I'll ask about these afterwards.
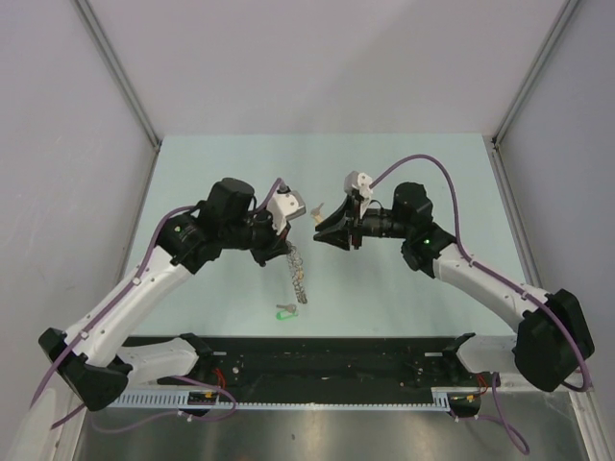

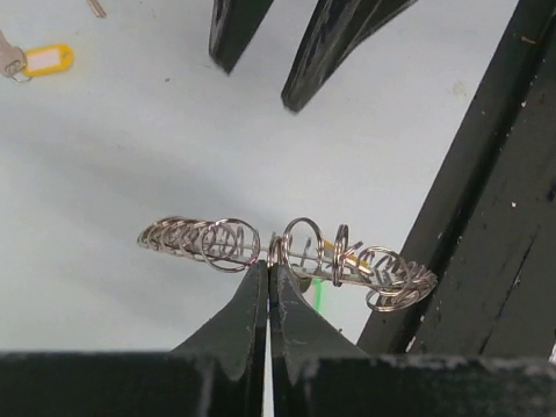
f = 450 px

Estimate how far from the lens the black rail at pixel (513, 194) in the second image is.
About 404 mm.
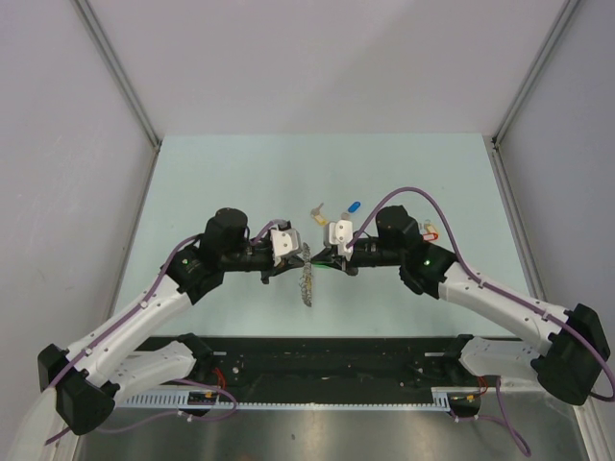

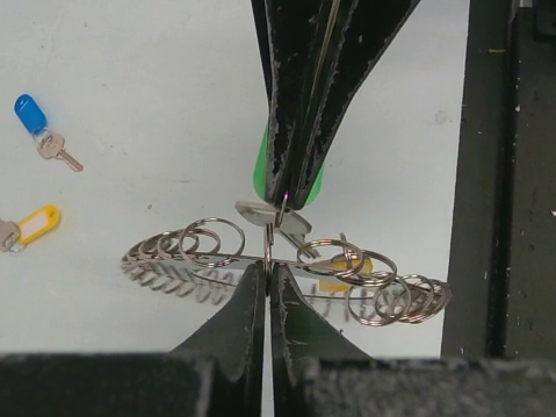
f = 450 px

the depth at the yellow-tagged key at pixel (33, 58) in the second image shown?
About 385 mm.
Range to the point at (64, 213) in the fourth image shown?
About 398 mm.
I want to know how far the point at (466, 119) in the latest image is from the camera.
About 384 mm.
